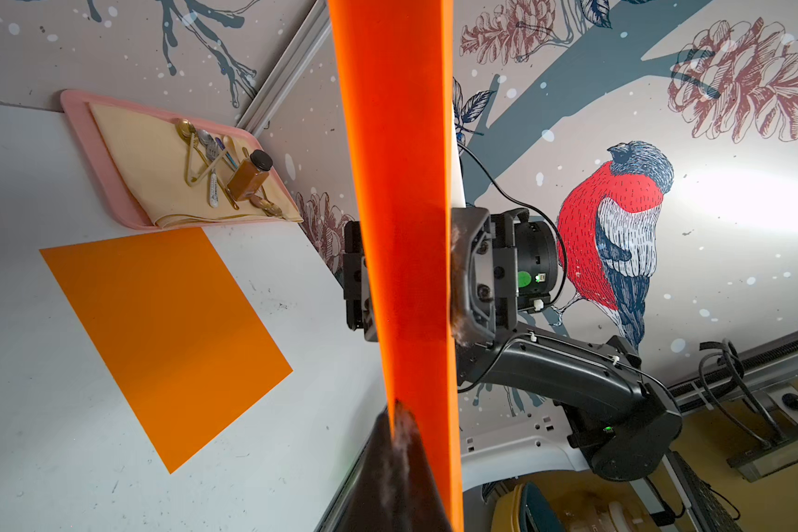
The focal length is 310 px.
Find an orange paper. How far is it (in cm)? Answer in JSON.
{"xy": [187, 349], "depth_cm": 43.3}
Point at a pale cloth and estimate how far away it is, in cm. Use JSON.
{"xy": [144, 144], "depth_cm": 56.0}
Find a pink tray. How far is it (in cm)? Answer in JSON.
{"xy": [126, 210], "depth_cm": 47.4}
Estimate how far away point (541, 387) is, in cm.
28.1
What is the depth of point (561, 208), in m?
0.610
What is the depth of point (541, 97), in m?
0.586
